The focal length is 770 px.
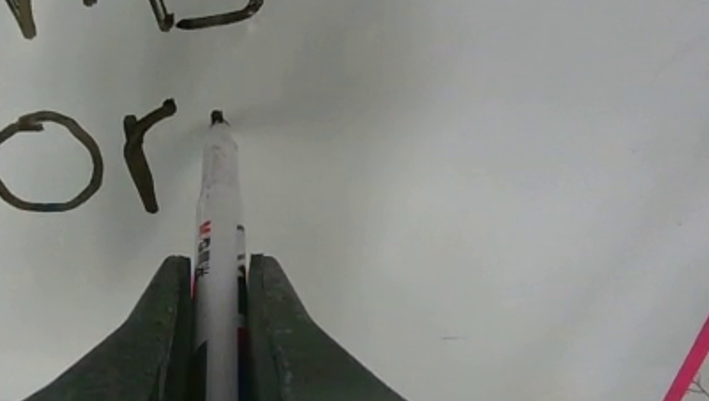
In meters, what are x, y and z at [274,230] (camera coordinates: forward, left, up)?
(0.209, 0.022, -0.008)

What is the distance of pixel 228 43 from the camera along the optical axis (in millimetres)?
169

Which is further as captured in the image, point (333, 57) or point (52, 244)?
point (52, 244)

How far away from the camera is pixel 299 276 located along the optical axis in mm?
224

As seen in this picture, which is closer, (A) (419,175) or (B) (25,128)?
(B) (25,128)

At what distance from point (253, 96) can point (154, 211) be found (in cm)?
4.4

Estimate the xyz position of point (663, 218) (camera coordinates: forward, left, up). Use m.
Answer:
(0.232, -0.085, -0.005)

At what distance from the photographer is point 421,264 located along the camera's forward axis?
22.8 cm

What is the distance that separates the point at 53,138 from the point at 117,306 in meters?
0.063

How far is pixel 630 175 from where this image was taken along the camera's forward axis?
8.60 inches

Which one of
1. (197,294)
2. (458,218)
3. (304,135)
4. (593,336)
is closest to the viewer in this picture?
(197,294)

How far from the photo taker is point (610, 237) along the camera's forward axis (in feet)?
0.768

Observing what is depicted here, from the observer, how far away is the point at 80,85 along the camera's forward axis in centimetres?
17.0

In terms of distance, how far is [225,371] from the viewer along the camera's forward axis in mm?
106

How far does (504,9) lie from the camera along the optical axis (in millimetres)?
177

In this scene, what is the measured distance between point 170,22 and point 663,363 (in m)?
0.209

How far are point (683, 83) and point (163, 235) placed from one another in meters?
0.137

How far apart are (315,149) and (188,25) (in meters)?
0.047

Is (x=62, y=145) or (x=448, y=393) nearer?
(x=62, y=145)

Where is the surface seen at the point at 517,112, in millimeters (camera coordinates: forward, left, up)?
(197, -39, 22)

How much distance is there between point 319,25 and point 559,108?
6.6 centimetres

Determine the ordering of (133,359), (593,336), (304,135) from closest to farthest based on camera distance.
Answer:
1. (133,359)
2. (304,135)
3. (593,336)

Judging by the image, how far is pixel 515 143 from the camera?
0.204 meters
